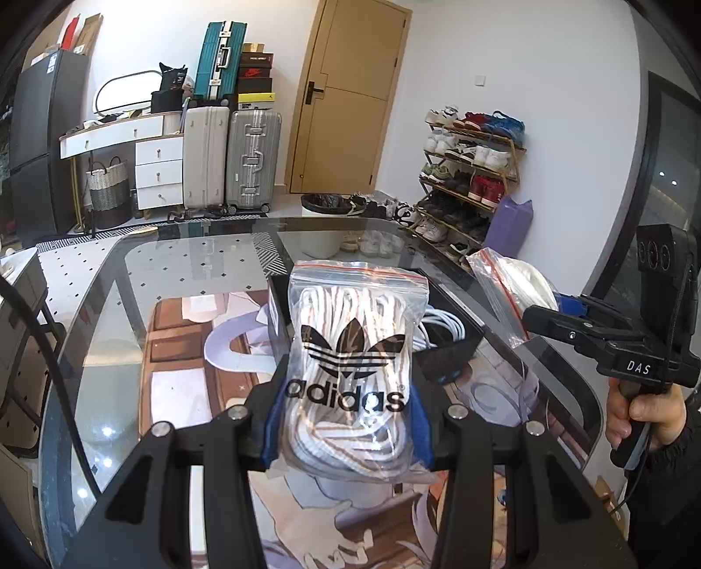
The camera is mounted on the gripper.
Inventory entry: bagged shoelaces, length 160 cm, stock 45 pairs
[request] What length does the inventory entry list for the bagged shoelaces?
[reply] 160 cm
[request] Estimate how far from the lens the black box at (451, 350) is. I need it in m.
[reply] 0.21m.
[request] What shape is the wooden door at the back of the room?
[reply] The door is a tall rectangle.
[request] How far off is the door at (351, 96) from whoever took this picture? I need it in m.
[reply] 1.95m.
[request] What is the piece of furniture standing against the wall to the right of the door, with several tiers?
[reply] A shoe rack
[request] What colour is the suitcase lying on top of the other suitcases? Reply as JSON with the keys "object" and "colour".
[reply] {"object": "suitcase", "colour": "teal"}
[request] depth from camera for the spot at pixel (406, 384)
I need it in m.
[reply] 0.10m.
